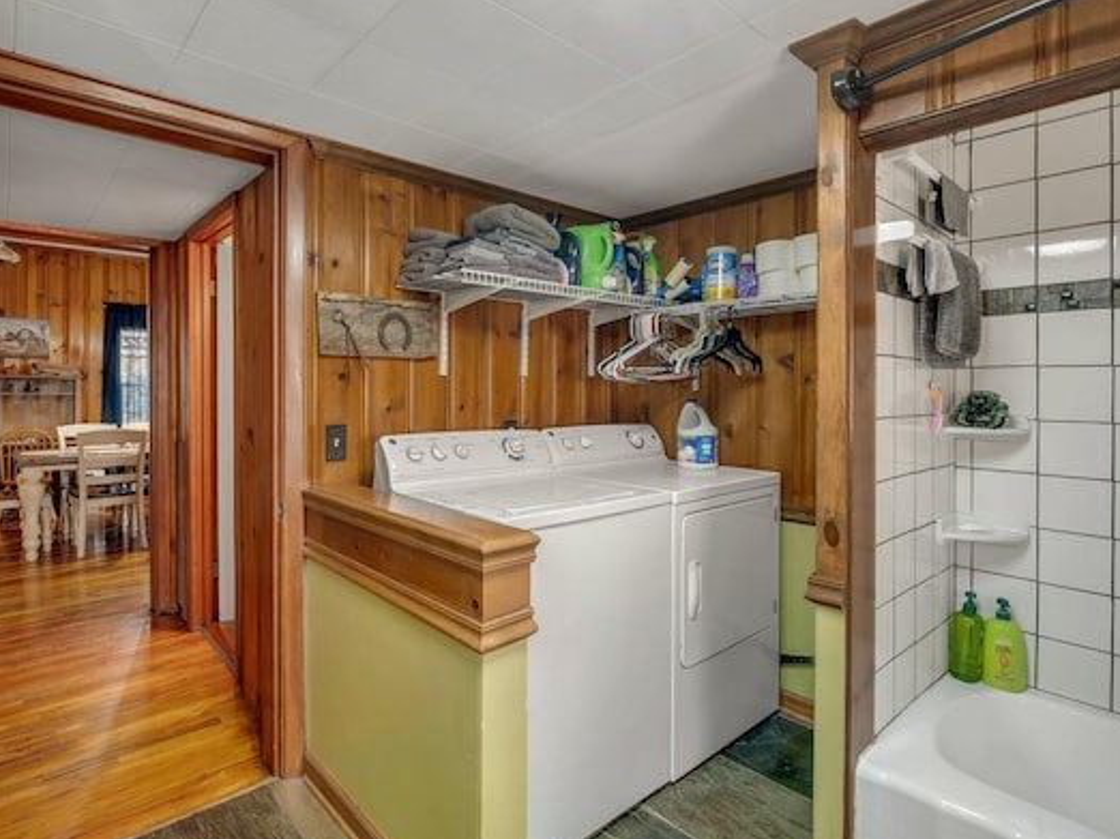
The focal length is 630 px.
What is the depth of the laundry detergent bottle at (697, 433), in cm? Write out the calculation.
Endpoints: (692, 397), (695, 467)
True span ≈ 26.9 cm
Apparent span = sqrt((695 - 692)^2 + (467 - 397)^2) = 70 px
Depth = focal length * true span / apparent span = 630 * 26.9 / 70 = 242.1 cm
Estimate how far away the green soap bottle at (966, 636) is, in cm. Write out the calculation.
Endpoints: (969, 590), (964, 682)
True span ≈ 27.2 cm
Apparent span = sqrt((969 - 964)^2 + (682 - 590)^2) = 92 px
Depth = focal length * true span / apparent span = 630 * 27.2 / 92 = 186.3 cm
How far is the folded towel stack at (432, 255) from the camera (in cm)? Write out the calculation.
Endpoints: (434, 229), (414, 290)
True span ≈ 21.5 cm
Apparent span = sqrt((434 - 414)^2 + (290 - 229)^2) = 64 px
Depth = focal length * true span / apparent span = 630 * 21.5 / 64 = 211.6 cm
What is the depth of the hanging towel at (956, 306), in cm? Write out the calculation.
Endpoints: (950, 246), (944, 366)
True span ≈ 32.2 cm
Apparent span = sqrt((950 - 944)^2 + (366 - 246)^2) = 120 px
Depth = focal length * true span / apparent span = 630 * 32.2 / 120 = 169.1 cm
